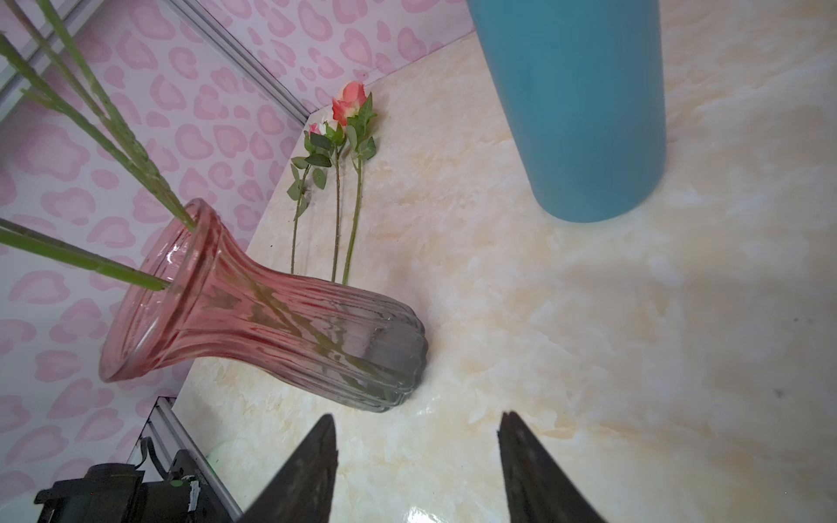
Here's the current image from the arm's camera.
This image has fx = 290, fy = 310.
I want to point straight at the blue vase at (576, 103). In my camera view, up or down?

Up.

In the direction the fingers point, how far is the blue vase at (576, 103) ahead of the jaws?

11.7cm.

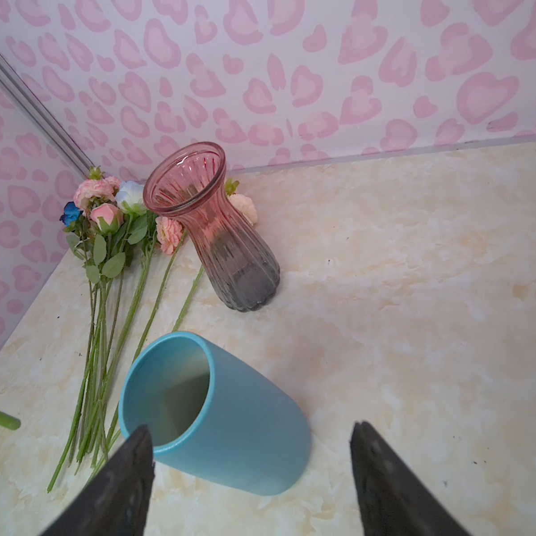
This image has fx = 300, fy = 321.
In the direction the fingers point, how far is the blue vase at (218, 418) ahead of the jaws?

6.1cm.

